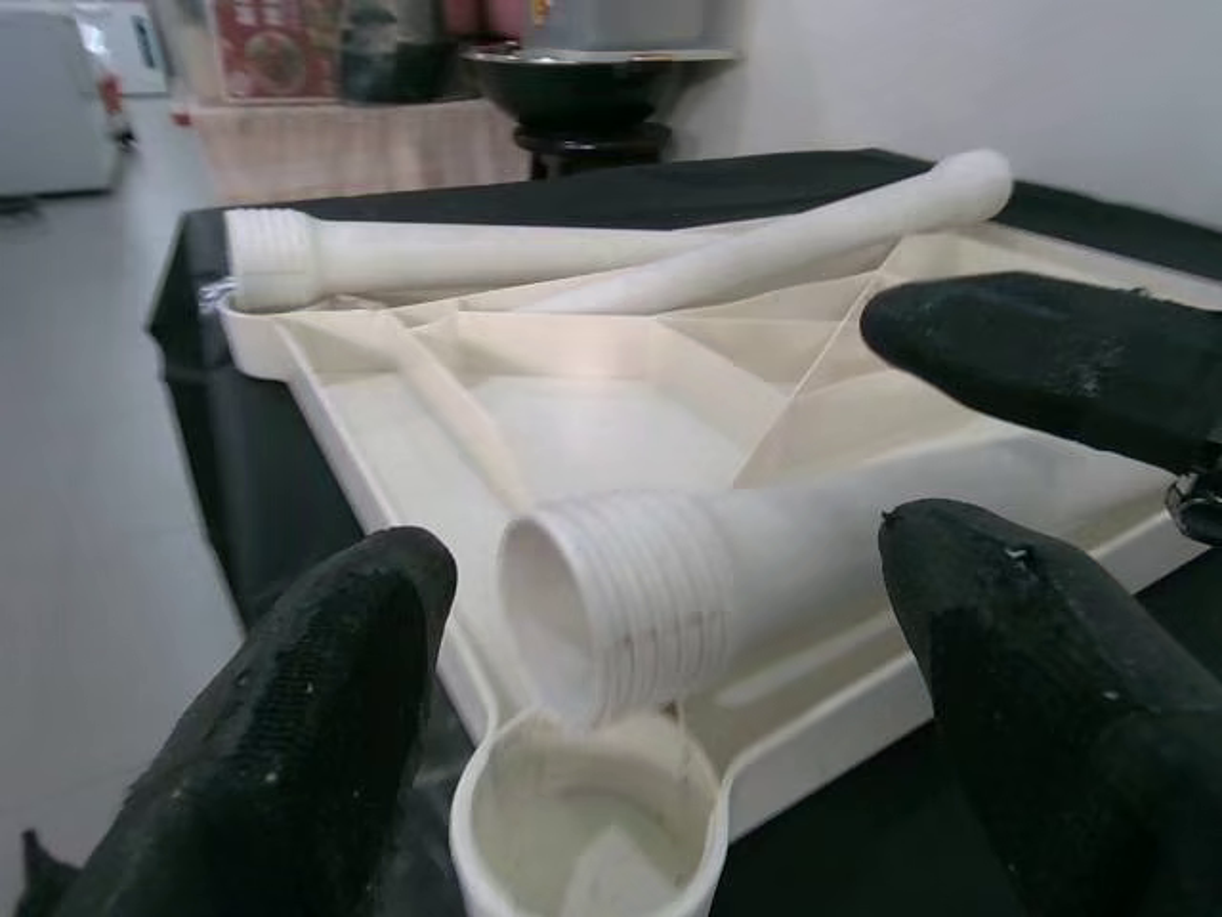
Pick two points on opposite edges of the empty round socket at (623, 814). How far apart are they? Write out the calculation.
Physical size: about 5.5 cm
Edge pixels: (453, 814), (726, 814)
Size in the image = 726 - 453 = 273 px
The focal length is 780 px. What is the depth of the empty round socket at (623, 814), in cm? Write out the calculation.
Depth = focal length * physical size / size in the image = 780 * 5.5 / 273 = 15.7 cm
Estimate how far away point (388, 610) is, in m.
0.079
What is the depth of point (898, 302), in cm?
15.8
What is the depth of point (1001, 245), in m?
0.538
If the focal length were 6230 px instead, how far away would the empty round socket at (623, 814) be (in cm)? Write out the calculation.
Depth = focal length * physical size / size in the image = 6230 * 5.5 / 273 = 125.5 cm
